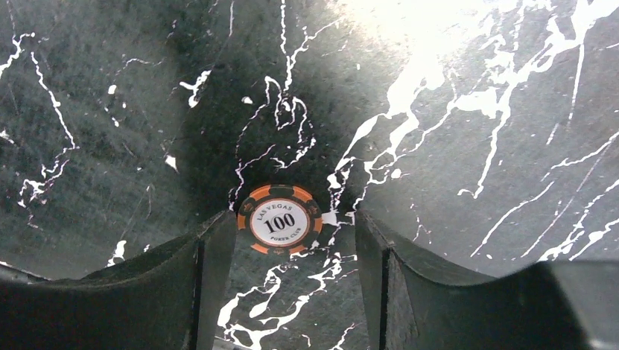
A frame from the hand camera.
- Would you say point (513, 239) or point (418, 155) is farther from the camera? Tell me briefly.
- When point (513, 239) and point (418, 155) are compared by camera distance, the farther is point (513, 239).
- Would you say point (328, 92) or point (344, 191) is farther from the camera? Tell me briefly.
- When point (328, 92) and point (344, 191) are compared by camera distance, the farther is point (344, 191).
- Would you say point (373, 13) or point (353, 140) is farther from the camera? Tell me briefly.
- When point (373, 13) and point (353, 140) are compared by camera distance, the farther is point (353, 140).
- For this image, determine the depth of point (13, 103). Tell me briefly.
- From the viewpoint of this photo, point (13, 103) is 12.2 cm away.
